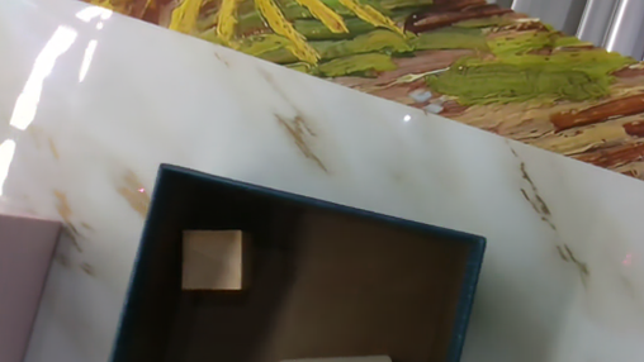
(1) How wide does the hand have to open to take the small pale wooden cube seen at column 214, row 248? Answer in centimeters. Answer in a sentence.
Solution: The small pale wooden cube seen at column 214, row 248 measures 3.2 centimeters across.
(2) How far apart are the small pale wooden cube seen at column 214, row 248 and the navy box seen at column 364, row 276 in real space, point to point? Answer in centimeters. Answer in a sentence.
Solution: The real-world distance between the small pale wooden cube seen at column 214, row 248 and the navy box seen at column 364, row 276 is approximately 8.2 centimeters.
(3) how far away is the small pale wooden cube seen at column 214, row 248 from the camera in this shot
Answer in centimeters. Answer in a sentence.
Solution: The depth of the small pale wooden cube seen at column 214, row 248 is 28.8 centimeters.
